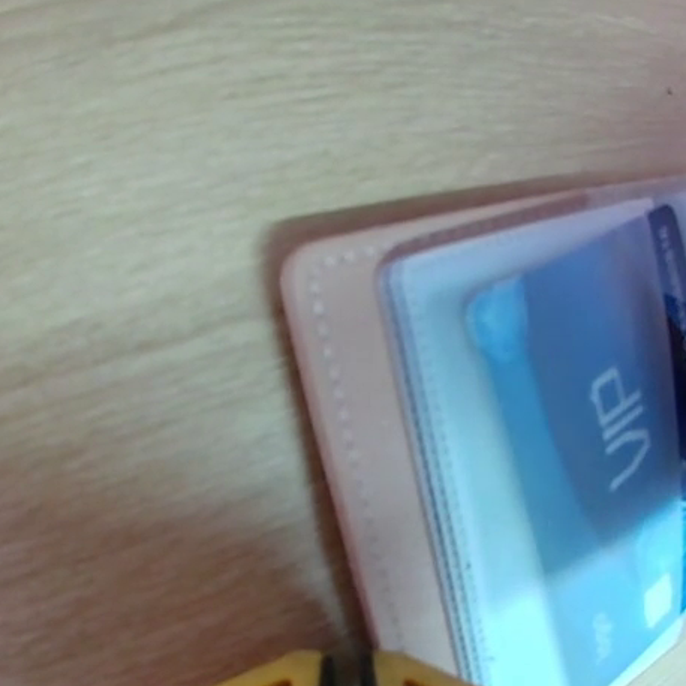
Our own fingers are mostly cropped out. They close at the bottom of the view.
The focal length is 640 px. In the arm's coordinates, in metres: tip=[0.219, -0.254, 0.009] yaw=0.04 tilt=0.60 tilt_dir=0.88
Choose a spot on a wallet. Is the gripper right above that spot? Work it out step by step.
Wallet: at (529, 372)
Going straight down, the gripper lands at: (341, 662)
Error right in the picture ~ 0.026 m
Error up in the picture ~ 0.047 m
Picture right, in the arm's axes = (cos(yaw), sin(yaw)) = (cos(0.04), sin(0.04)) = (0.999, 0.040)
Picture up, in the arm's axes = (-sin(yaw), cos(yaw)) = (-0.040, 0.999)
Move = error right * picture right + error up * picture up = 0.026 * (0.999, 0.040) + 0.047 * (-0.040, 0.999) = (0.024, 0.048) m
New position = tip + move = (0.219, -0.254) + (0.024, 0.048) = (0.243, -0.206) m
Length of the move = sqrt(0.024**2 + 0.048**2) = 0.054 m
Lined up (within 0.02 m)? 0.054 >= 0.02, so no
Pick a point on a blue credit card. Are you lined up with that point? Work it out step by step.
Blue credit card: at (571, 337)
Going straight down, the gripper lands at: (341, 662)
Error right in the picture ~ 0.035 m
Error up in the picture ~ 0.053 m
Picture right, in the arm's axes = (cos(yaw), sin(yaw)) = (cos(0.04), sin(0.04)) = (0.999, 0.040)
Picture up, in the arm's axes = (-sin(yaw), cos(yaw)) = (-0.040, 0.999)
Move = error right * picture right + error up * picture up = 0.035 * (0.999, 0.040) + 0.053 * (-0.040, 0.999) = (0.033, 0.054) m
New position = tip + move = (0.219, -0.254) + (0.033, 0.054) = (0.252, -0.200) m
Length of the move = sqrt(0.033**2 + 0.054**2) = 0.063 m
Lined up (within 0.02 m)? 0.063 >= 0.02, so no
